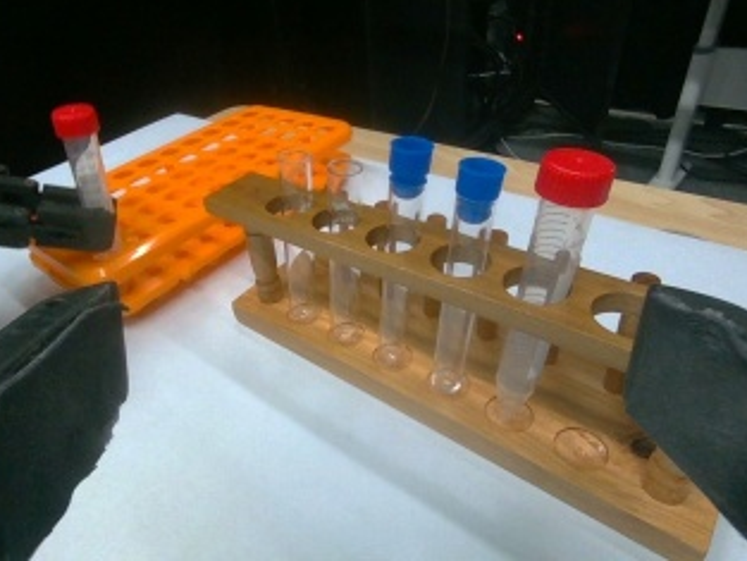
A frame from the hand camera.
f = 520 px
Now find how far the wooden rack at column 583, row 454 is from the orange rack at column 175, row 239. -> 9.6 in
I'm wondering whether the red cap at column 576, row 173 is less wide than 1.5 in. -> yes
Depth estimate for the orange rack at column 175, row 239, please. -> 12.6 in
